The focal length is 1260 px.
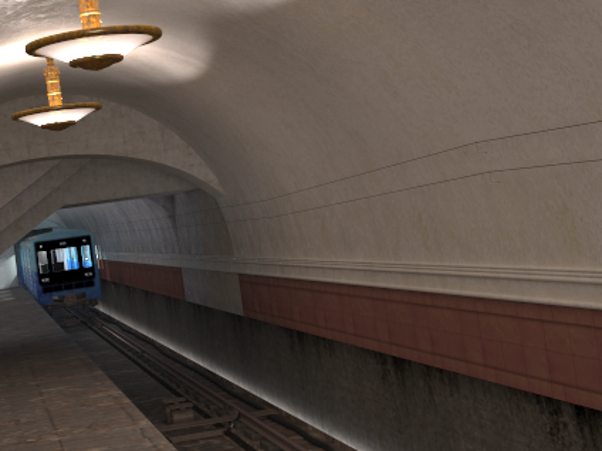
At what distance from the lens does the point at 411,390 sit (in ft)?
41.8

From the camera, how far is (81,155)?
18592mm

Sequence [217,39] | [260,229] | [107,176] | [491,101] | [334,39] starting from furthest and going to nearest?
[107,176] → [260,229] → [217,39] → [334,39] → [491,101]

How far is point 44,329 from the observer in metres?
26.6

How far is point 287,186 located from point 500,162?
245 inches

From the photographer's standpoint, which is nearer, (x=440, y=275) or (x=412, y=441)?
(x=440, y=275)

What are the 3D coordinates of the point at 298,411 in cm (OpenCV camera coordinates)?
(-5, 253, 1757)

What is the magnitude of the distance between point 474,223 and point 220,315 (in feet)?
41.6

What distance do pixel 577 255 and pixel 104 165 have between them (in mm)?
13406

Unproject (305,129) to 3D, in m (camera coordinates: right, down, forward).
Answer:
(0.05, -1.00, 13.13)

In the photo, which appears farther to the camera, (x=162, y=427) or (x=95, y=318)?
(x=95, y=318)

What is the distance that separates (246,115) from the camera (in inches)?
577

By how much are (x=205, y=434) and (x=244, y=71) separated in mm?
6663

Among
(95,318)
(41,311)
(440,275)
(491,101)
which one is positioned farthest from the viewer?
(95,318)

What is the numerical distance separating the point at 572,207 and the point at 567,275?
54cm

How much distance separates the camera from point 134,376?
26091 millimetres

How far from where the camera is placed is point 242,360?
21.0 m

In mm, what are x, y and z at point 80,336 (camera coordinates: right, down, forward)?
(-6630, 3355, 37808)

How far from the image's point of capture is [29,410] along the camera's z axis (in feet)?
46.7

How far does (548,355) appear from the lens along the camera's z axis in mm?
9288

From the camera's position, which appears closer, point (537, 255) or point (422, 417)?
point (537, 255)

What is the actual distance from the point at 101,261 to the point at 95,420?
30188 millimetres

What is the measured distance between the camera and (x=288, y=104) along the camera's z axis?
42.4 ft
